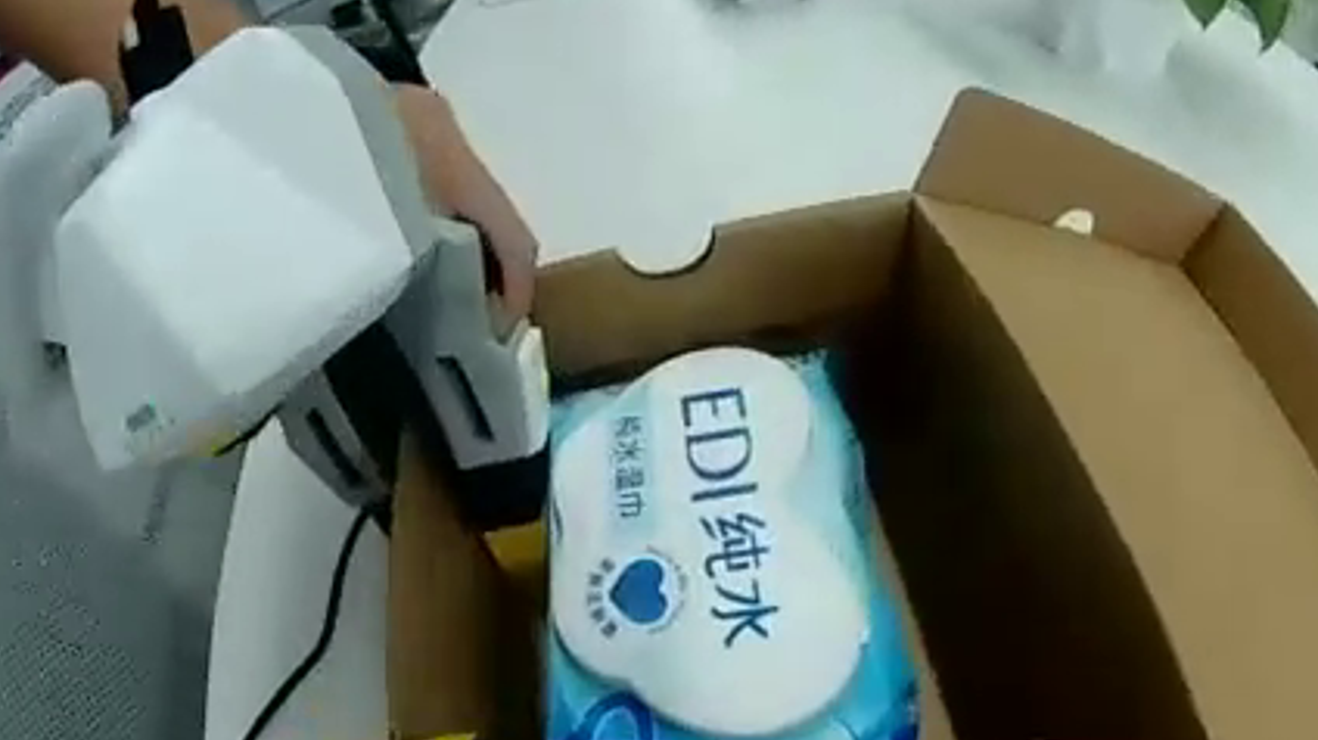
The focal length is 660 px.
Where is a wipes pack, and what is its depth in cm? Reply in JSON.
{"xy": [728, 663], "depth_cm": 13.8}
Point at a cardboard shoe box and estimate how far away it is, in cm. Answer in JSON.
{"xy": [1176, 555], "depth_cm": 11.6}
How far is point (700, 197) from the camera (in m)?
0.335
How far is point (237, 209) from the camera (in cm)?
7.1
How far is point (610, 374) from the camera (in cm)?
20.4
